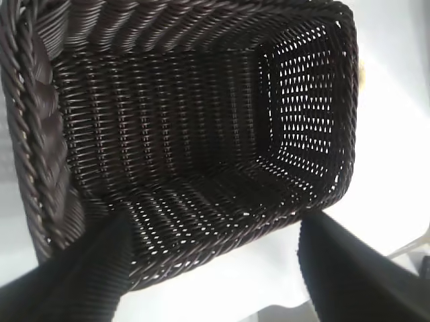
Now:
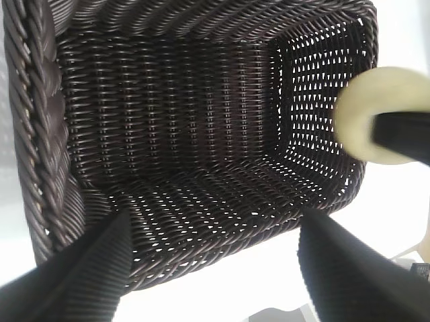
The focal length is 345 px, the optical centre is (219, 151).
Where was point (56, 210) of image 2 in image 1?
[54, 220]
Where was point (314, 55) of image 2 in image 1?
[299, 58]
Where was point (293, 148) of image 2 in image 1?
[285, 149]
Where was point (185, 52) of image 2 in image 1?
[174, 65]
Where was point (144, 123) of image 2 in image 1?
[139, 134]
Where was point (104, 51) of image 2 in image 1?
[97, 70]
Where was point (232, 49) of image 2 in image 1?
[220, 58]
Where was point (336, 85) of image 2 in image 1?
[321, 86]
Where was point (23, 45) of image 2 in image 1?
[17, 76]
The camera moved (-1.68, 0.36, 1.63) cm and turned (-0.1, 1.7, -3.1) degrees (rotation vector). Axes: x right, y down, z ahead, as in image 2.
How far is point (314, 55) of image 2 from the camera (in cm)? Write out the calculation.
Same point in image 1: (299, 58)
Lens distortion: small
Without the rotation = (299, 58) rotated by (0.1, -1.7, 3.1) degrees = (293, 62)
Disparity in x = 293 - 314 = -21 px
Pixels from centre = 293 - 219 = 74 px
Depth = (focal length * move right - pixels from centre * move ahead) / disparity = (345 * (-1.68) - 74 * 1.63) / (-21) = (-579.6 - 120.62) / (-21) = -700.22 / (-21) = 33.3 cm
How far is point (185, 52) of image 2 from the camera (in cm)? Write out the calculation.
Same point in image 1: (174, 65)
Lens distortion: small
Without the rotation = (174, 65) rotated by (0.1, -1.7, 3.1) degrees = (168, 61)
Disparity in x = 168 - 185 = -17 px
Pixels from centre = 168 - 219 = -51 px
Depth = (focal length * move right - pixels from centre * move ahead) / disparity = (345 * (-1.68) - (-51) * 1.63) / (-17) = (-579.6 - (-83.13)) / (-17) = -496.47 / (-17) = 29.2 cm
